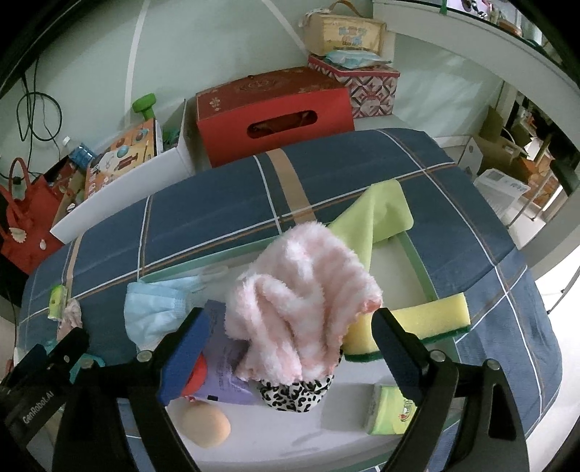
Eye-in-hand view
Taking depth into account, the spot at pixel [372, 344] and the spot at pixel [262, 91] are 49.6 centimeters apart.
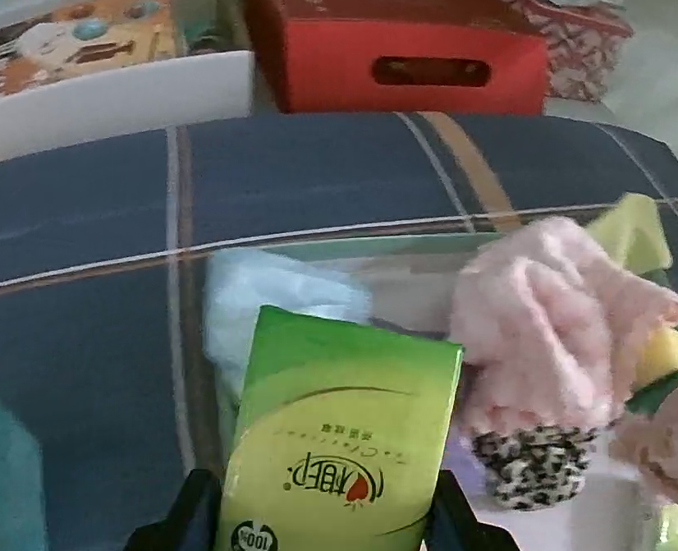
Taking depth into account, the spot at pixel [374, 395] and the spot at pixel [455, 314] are 14.4 centimeters apart.
